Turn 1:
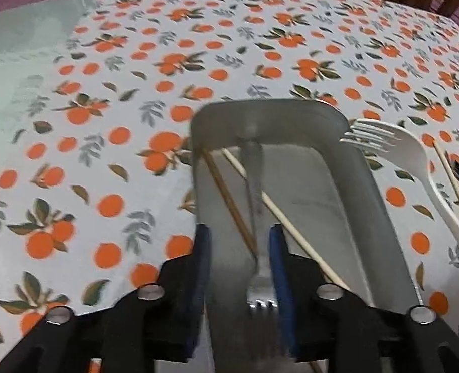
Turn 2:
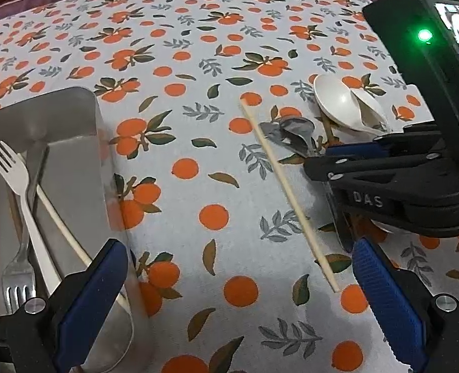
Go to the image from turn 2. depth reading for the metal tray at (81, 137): 25 cm
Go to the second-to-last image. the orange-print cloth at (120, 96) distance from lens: 31 cm
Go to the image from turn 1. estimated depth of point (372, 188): 20 cm
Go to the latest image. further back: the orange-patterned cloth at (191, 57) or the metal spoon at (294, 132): The orange-patterned cloth
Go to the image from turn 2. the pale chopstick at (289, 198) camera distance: 23 cm
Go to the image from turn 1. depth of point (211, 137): 25 cm
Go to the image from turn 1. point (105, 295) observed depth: 20 cm
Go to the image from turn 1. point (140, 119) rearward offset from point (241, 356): 11 cm
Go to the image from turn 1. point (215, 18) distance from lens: 41 cm
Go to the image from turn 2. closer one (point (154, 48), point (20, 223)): Point (20, 223)
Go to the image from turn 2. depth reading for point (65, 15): 43 cm
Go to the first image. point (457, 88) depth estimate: 37 cm
